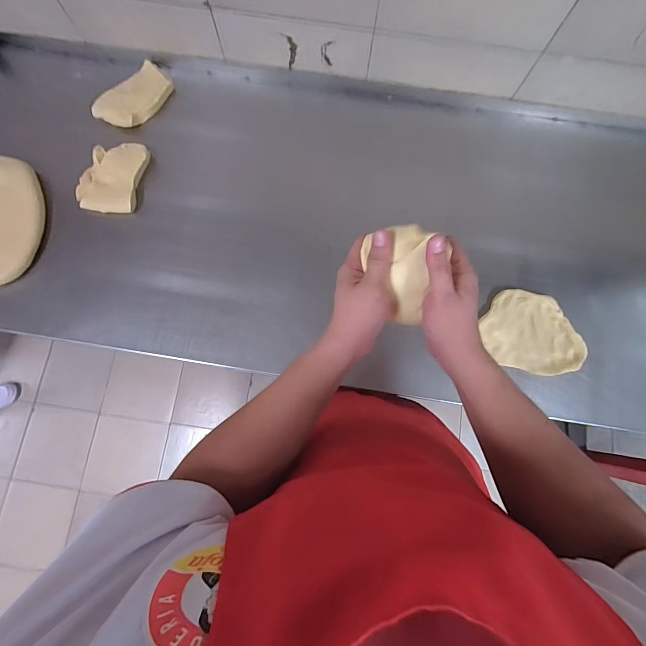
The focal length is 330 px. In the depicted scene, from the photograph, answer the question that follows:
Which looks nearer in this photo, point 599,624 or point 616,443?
point 599,624

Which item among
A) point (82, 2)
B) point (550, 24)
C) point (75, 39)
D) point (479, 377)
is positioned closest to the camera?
point (479, 377)

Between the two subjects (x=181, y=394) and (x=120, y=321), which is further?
(x=181, y=394)

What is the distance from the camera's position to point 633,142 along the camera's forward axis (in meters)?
0.684

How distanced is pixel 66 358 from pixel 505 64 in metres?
1.783

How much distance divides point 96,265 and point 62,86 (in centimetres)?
56.0

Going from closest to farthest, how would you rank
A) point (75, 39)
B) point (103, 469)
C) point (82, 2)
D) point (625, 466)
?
point (82, 2)
point (75, 39)
point (625, 466)
point (103, 469)

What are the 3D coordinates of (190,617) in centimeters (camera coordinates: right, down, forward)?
(-6.4, 14.3, 16.0)

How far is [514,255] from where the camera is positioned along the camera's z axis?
2.113 feet

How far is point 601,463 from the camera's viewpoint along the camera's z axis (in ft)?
3.960

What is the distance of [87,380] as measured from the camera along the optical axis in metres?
1.417

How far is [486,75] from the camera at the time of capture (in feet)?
2.139

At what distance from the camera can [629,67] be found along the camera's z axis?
1.941ft

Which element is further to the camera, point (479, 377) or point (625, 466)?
point (625, 466)

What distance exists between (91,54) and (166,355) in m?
0.695

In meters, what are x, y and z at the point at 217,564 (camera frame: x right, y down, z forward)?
(-0.061, 0.139, 0.190)

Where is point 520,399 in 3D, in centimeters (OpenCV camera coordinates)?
(19.6, 7.6, 32.7)

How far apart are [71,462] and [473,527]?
5.764 feet

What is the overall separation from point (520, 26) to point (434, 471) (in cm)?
73.7

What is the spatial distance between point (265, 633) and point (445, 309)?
27.6cm

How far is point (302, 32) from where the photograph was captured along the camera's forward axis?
0.624 metres

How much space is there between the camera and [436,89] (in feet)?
2.282

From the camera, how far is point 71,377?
1.427 m
